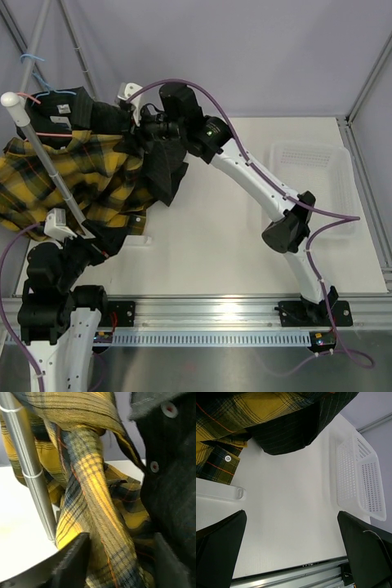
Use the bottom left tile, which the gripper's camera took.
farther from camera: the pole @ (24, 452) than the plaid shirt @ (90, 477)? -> Yes.
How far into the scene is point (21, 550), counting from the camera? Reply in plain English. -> In camera coordinates, point (21, 550) has a depth of 20.2 in.
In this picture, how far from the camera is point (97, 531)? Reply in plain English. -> The camera is separated from point (97, 531) by 5.0 in.
